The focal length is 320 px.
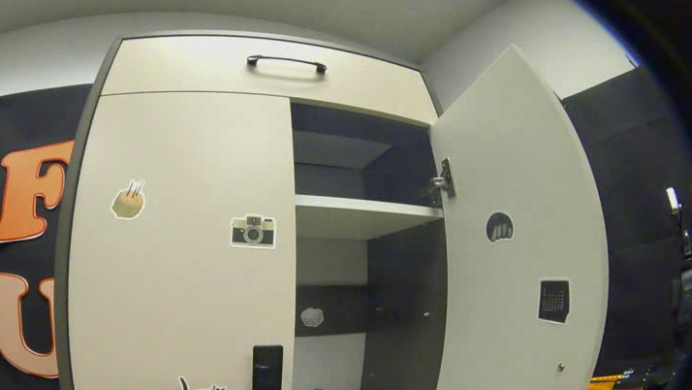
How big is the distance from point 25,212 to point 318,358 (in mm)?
854

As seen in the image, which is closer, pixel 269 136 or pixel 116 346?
pixel 116 346

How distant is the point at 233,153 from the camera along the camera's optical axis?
1.118ft

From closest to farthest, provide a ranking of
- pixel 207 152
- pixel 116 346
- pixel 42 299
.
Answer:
pixel 116 346 < pixel 207 152 < pixel 42 299

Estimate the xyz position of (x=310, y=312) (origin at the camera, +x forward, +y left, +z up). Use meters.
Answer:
(0.619, 0.066, -0.284)

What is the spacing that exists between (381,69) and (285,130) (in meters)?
0.262

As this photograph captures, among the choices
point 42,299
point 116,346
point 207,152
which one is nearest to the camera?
point 116,346

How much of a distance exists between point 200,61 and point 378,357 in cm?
68.7

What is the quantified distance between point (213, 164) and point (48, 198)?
60.8 cm

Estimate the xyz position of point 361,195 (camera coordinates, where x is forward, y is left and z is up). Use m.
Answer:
(0.743, -0.036, 0.000)

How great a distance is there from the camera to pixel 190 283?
0.269 meters

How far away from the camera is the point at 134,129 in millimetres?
303

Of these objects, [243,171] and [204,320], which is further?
[243,171]

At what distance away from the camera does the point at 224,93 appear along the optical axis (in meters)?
0.370

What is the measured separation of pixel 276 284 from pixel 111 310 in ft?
0.592

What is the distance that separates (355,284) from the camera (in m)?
0.677

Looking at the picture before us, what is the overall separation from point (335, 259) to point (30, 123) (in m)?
0.990

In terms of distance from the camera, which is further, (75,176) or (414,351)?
(414,351)

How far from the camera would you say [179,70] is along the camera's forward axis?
0.361m

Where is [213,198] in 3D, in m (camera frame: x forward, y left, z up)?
(0.312, 0.141, -0.002)

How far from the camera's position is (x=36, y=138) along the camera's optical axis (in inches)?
21.46

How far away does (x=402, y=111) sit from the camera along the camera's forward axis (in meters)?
0.488

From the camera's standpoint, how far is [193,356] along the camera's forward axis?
0.798 feet
